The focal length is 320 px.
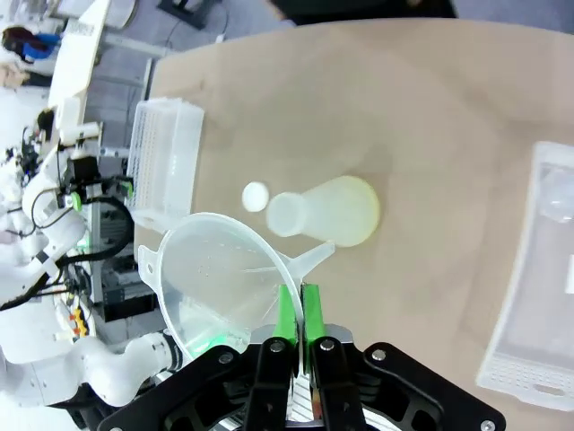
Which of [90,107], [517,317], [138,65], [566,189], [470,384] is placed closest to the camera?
[566,189]

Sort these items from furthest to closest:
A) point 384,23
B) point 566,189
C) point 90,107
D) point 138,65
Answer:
point 90,107 → point 138,65 → point 384,23 → point 566,189

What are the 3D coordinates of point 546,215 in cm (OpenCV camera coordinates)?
(32.8, -0.6, 32.1)

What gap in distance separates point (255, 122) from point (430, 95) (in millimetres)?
326

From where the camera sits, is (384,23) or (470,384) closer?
(470,384)

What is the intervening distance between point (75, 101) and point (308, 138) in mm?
1392

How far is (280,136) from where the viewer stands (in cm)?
56.1

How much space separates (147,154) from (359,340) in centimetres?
69.1

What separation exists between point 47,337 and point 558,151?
3.939 m

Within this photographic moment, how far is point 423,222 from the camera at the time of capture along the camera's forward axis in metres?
0.423

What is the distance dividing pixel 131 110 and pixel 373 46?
2994mm

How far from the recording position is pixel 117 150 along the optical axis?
5.418 feet

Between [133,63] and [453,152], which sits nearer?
[453,152]

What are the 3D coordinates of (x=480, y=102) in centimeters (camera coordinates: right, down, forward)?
(25.6, -15.8, 36.3)

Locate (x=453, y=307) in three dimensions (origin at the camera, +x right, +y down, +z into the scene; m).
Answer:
(0.227, 0.121, 0.400)

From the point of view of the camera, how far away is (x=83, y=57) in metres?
1.299

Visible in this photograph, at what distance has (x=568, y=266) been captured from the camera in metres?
0.302

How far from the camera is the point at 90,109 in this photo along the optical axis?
350.9 centimetres

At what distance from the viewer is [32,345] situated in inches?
96.30

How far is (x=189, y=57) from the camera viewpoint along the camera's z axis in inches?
28.38

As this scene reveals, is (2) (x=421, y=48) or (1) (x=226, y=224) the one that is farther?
(2) (x=421, y=48)

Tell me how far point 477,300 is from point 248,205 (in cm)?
42.3

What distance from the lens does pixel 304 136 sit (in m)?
0.533
